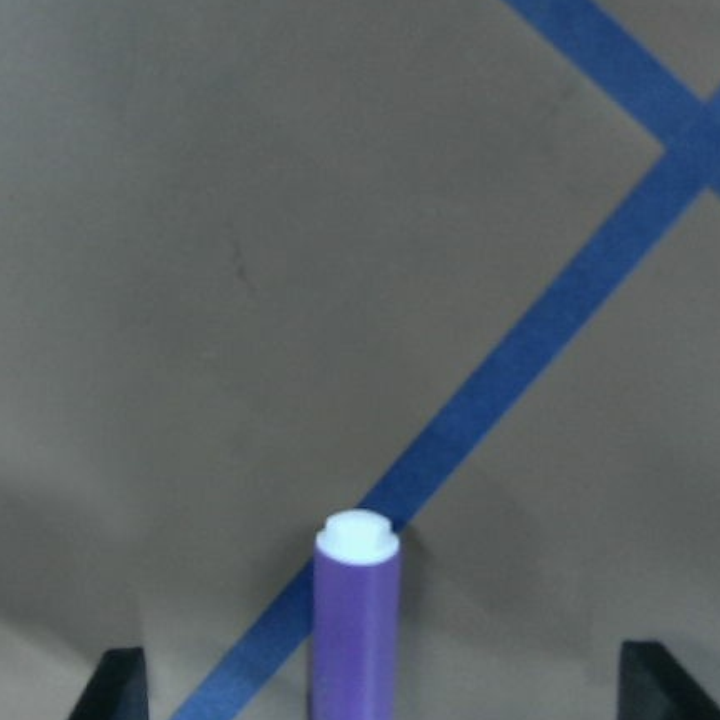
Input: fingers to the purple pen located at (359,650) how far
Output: 2.0 cm
